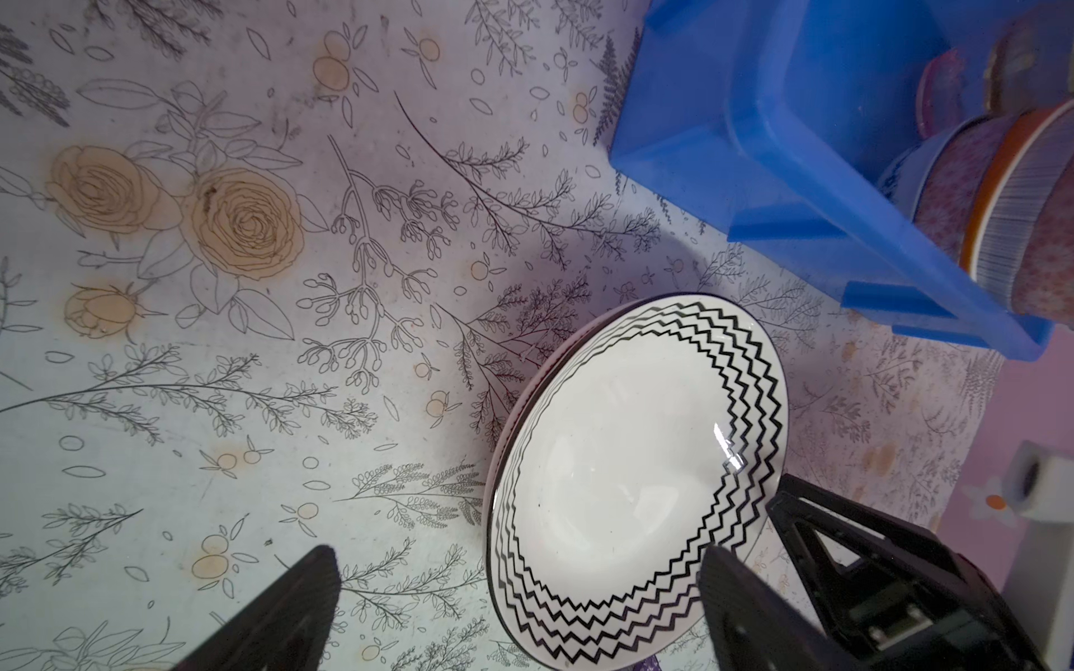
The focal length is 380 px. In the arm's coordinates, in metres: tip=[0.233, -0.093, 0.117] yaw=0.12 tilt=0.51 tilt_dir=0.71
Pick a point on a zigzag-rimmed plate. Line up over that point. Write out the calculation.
Zigzag-rimmed plate: at (643, 462)
Where the gripper would land: (426, 417)
Gap right in the picture ≈ 0.135 m
Gap up in the picture ≈ -0.047 m
Picture right, in the arm's axes = (cos(yaw), sin(yaw)) = (cos(0.12), sin(0.12)) = (0.993, 0.120)
Picture up, in the arm's axes = (-sin(yaw), cos(yaw)) = (-0.120, 0.993)
Move = gap right · picture right + gap up · picture up = 0.135 · (0.993, 0.120) + (-0.047) · (-0.120, 0.993) = (0.140, -0.030) m
New position = tip + move = (0.233, -0.093) + (0.140, -0.030) = (0.373, -0.123) m
Distance to move = √(0.140² + (-0.030)²) = 0.143 m
Already lined up (within 0.02 m)? 0.143 ≥ 0.02, so no
